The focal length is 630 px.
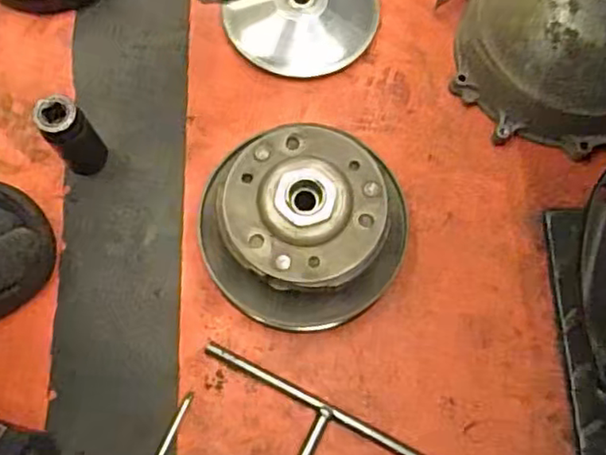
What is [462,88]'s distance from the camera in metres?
0.530

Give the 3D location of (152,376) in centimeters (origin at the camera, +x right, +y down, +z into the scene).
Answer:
(-11.3, 11.1, 47.2)

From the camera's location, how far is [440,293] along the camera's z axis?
49.2cm

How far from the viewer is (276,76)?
1.766 feet

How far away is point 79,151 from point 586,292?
40.7cm

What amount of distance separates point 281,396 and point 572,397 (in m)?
0.216

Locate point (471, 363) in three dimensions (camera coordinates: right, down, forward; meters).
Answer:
(0.127, 0.102, 0.475)

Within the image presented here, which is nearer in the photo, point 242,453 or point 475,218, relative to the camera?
point 242,453

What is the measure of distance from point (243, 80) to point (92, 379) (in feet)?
0.884

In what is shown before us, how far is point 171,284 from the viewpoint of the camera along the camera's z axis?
0.493 metres

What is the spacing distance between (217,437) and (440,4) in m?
0.406

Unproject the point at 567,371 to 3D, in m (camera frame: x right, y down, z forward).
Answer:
(0.199, 0.108, 0.475)

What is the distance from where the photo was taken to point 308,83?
53.3cm

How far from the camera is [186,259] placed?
496 millimetres

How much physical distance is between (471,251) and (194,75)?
0.899 ft

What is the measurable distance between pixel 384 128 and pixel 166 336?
0.805 ft

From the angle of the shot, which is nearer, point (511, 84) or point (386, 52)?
point (511, 84)

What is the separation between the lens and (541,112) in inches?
20.24

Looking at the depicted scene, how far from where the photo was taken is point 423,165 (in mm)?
526

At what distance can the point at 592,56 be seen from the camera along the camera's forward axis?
0.445m

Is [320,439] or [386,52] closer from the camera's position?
[320,439]
